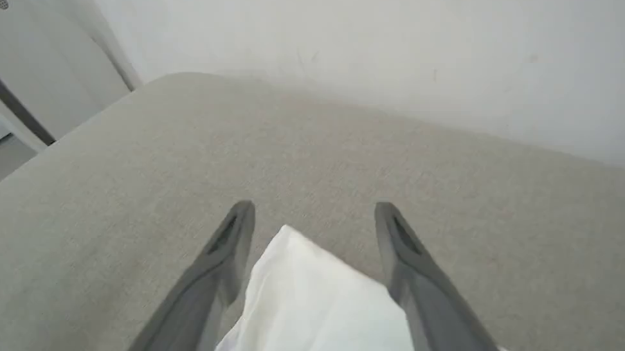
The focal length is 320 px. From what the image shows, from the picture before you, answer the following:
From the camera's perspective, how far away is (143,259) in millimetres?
293

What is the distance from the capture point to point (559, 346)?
20.8 cm

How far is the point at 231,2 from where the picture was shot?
608 millimetres

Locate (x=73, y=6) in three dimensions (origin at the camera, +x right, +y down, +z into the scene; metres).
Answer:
(-0.730, -0.516, 0.940)

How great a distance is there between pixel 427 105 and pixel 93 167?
0.496m

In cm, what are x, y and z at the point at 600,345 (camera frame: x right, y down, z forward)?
(19.4, 11.5, 20.6)

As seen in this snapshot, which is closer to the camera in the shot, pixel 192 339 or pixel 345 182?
pixel 192 339

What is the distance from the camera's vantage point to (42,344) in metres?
0.257

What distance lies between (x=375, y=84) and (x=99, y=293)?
0.484m

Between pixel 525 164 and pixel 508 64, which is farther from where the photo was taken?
pixel 508 64

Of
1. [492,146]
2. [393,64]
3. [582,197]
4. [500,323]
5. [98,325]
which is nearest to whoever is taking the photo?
[500,323]

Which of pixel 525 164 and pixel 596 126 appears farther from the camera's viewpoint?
pixel 596 126

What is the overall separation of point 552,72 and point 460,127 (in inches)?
5.93

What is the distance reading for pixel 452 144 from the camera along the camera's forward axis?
0.376 meters

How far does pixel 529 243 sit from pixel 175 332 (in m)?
0.294

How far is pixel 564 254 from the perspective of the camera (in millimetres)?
257

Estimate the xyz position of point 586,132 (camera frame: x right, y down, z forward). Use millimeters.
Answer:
(370, -59, 416)

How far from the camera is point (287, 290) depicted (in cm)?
24.4

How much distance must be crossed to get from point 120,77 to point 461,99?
1139mm

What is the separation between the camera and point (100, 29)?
0.952m

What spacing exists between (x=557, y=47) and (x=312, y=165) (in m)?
0.330

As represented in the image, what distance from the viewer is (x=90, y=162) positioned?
407 millimetres

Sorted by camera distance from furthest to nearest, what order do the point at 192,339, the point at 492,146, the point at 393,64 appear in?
the point at 393,64 > the point at 492,146 > the point at 192,339
